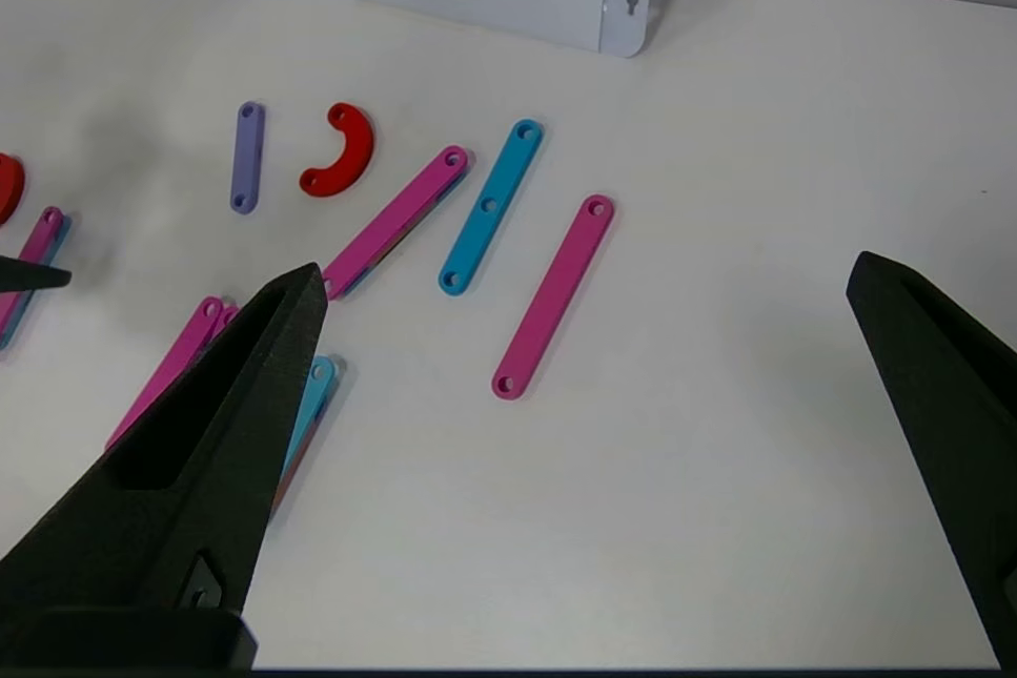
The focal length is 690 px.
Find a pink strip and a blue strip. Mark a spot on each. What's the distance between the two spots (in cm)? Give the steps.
Pink strip: pixel (588, 229), depth ≈ 39.4 cm
Blue strip: pixel (527, 132), depth ≈ 43.0 cm
Gap in the image plane ≈ 7.4 cm
Depth gap = 43.0 - 39.4 = 3.6 cm
Distance = √(gap in the image plane² + depth gap²) = √(7.4² + 3.6²) = 8.2 cm
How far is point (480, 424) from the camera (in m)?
0.39
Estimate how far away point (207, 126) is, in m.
0.52
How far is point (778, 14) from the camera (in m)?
0.40
